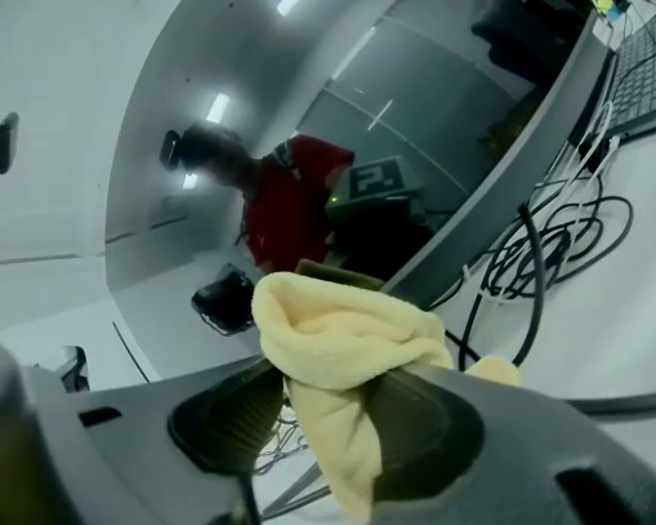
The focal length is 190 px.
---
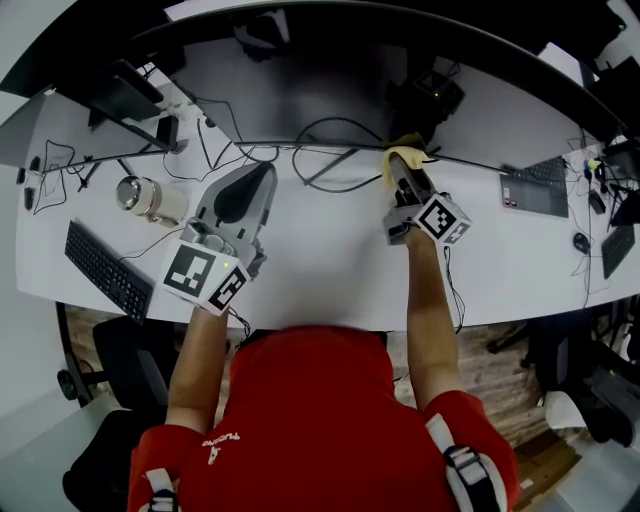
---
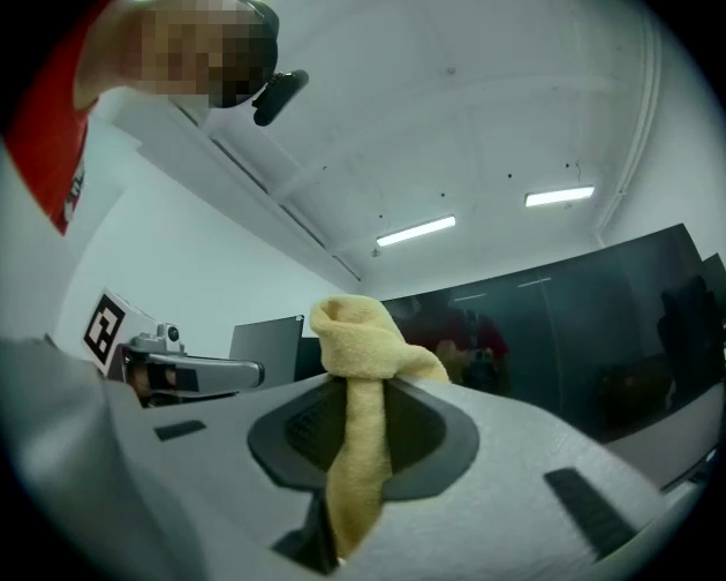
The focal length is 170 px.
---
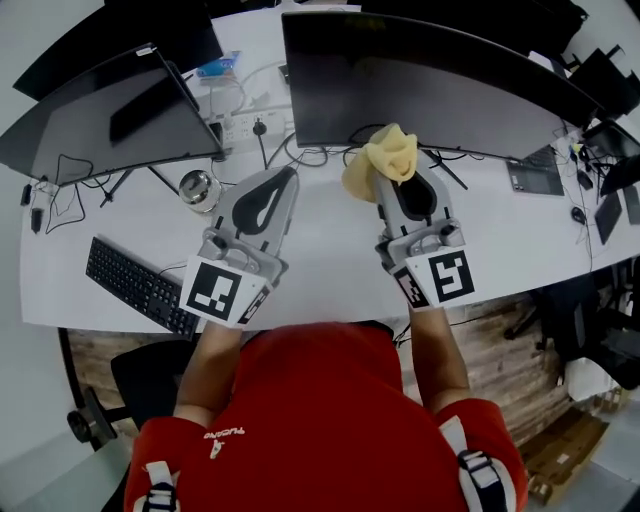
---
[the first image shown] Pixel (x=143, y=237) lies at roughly 2.43 meters from the camera.
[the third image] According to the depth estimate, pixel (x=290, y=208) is 2.88 meters from the camera.
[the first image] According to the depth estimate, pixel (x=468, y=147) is 1.63 meters from the camera.
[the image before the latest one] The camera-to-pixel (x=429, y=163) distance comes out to 1.99 meters.
